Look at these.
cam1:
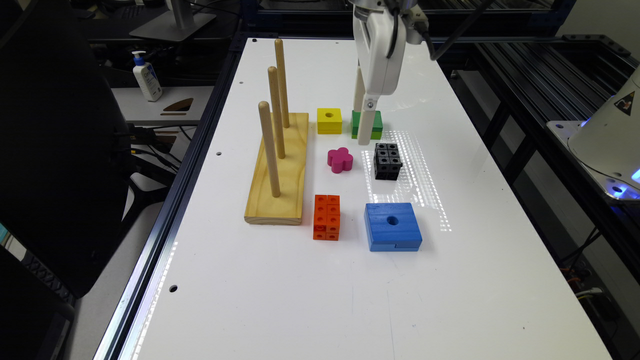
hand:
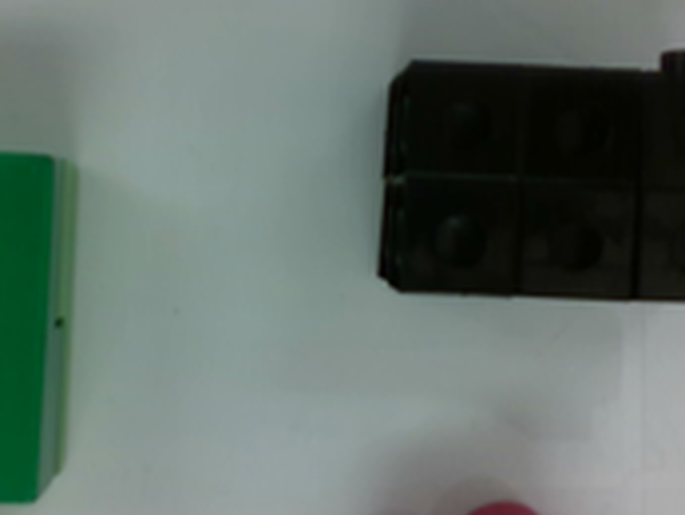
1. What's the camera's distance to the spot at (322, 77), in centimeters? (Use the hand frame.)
~23.6 cm
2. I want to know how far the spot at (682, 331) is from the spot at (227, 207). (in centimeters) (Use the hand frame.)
~9.2 cm
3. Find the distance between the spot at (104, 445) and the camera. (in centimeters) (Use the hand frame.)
~23.5 cm
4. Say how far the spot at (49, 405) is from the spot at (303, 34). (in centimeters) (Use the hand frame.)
~8.6 cm
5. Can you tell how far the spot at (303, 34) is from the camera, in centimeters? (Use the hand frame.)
~23.5 cm
